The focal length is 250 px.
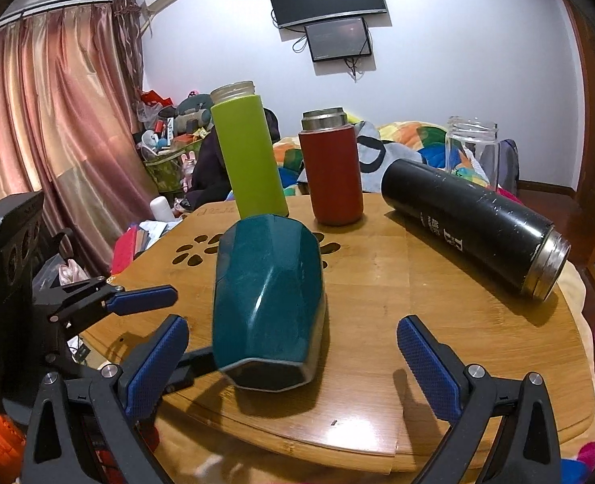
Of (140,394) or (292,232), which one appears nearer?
(140,394)

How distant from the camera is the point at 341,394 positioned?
4.68 inches

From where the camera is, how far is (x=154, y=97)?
1650 mm

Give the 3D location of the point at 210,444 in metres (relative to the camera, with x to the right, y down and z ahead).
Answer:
(-0.076, 0.181, 0.157)

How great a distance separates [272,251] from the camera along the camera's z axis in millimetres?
131

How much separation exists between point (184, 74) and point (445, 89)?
6.736 ft

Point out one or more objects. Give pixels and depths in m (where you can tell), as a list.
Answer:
- glass jar (471, 150)
- cup (268, 299): 0.111 m

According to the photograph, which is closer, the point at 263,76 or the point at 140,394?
the point at 140,394

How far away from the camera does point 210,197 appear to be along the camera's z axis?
0.82 metres

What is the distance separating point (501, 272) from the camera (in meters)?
0.14

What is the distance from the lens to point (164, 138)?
5.500ft

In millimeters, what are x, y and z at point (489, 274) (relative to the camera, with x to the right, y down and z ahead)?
(168, 27, 167)

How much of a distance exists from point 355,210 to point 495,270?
0.542ft

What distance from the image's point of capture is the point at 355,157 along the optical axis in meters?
0.25

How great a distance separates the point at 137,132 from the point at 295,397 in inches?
92.48

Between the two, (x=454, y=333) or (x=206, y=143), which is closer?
(x=454, y=333)

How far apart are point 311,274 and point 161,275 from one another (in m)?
0.21

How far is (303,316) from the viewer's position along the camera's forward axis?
0.12 metres
